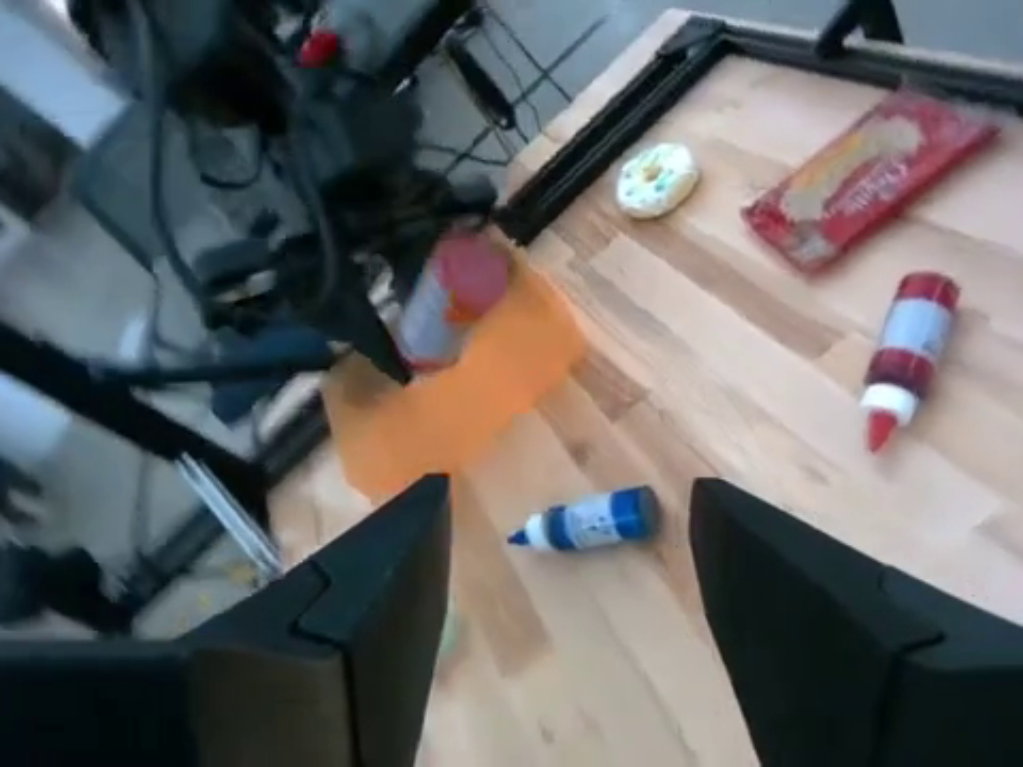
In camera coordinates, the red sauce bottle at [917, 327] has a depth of 414 mm.
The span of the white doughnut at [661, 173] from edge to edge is 79 mm.
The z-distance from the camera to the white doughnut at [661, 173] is 666 mm.
